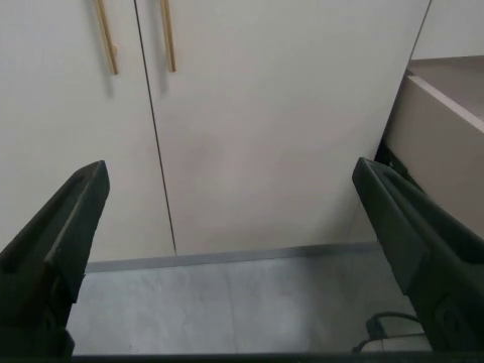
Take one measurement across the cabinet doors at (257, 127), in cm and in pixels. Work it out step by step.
Physical size ≈ 38.6 cm
Edges: (157, 127), (383, 127)
Apparent size = 383 − 157 = 226 px
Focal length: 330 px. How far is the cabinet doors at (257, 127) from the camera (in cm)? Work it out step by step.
Distance from the camera = focal length × physical size / apparent size = 330 × 38.6 / 226 = 56.4 cm
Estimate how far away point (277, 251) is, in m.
0.836
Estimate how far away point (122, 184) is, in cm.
57.9
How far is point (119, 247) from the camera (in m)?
0.698
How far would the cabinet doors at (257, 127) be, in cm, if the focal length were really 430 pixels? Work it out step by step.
Distance from the camera = focal length × physical size / apparent size = 430 × 38.6 / 226 = 73.4 cm
